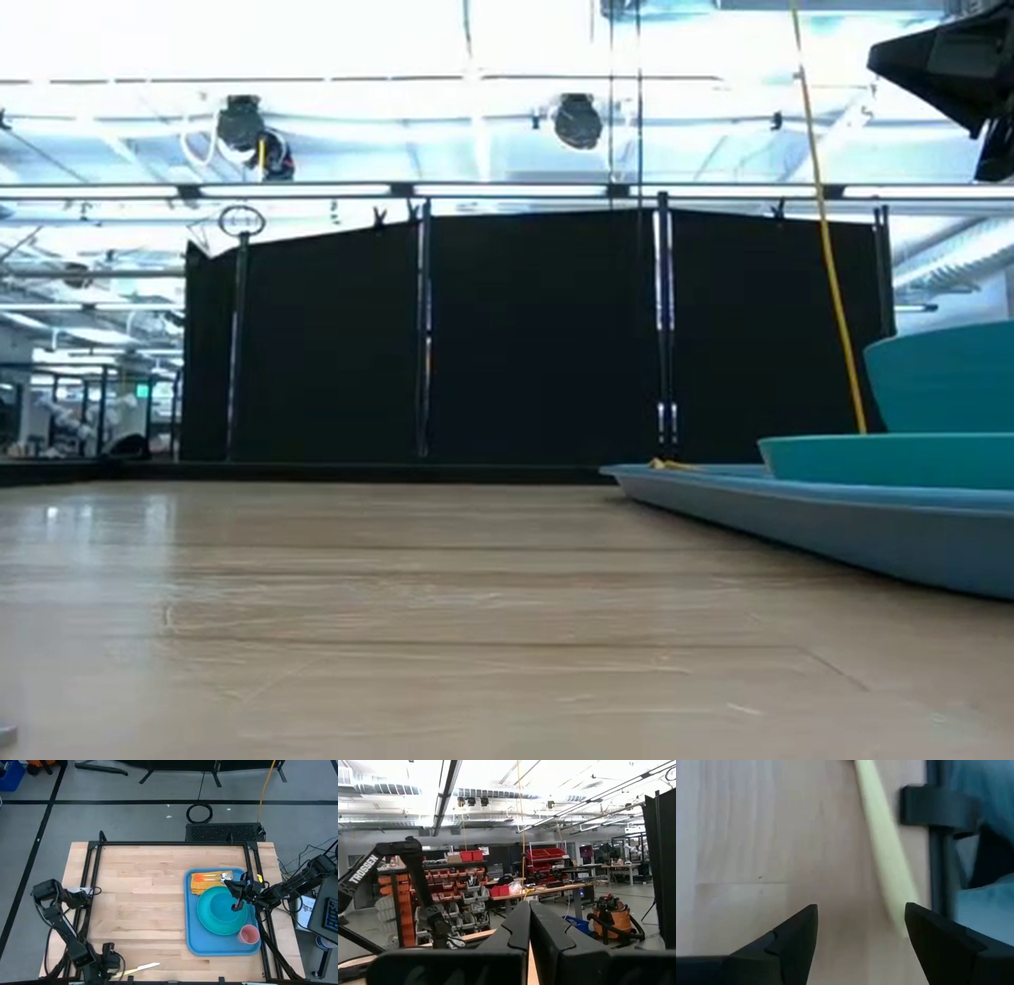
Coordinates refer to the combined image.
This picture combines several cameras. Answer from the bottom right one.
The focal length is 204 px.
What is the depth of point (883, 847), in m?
0.13
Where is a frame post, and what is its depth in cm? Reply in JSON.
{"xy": [944, 853], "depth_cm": 14.2}
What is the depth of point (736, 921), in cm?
11.5
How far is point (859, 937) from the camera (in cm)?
12.8
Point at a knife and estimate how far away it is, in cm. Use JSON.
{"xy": [880, 853], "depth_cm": 13.2}
